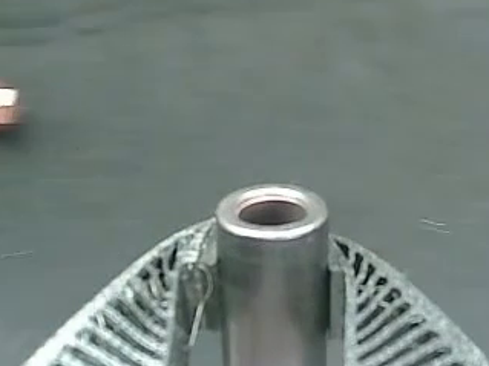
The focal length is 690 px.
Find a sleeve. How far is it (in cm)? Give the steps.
Pixel: (273, 317)
Opposite edges: (220, 302), (329, 299)
Span in the image = √((329 − 220)² + (302 − 299)²) = 109 px
Real span ≈ 1.9 cm
Distance = focal length × real span / span in the image = 690 × 1.9 / 109 = 12.0 cm
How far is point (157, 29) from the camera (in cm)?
30.2
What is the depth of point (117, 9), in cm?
30.3
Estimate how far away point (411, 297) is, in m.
0.106
